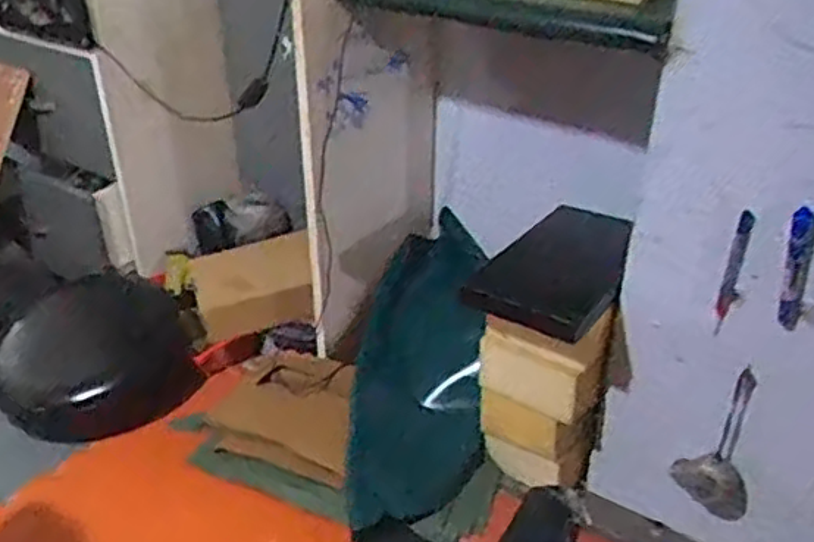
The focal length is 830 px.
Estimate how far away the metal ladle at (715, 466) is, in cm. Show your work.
Edge pixels: (755, 374), (674, 482)
Real span: about 16.9 cm
Apparent span = sqrt((755 - 674)^2 + (482 - 374)^2) = 135 px
Depth = focal length * real span / apparent span = 830 * 16.9 / 135 = 103.9 cm
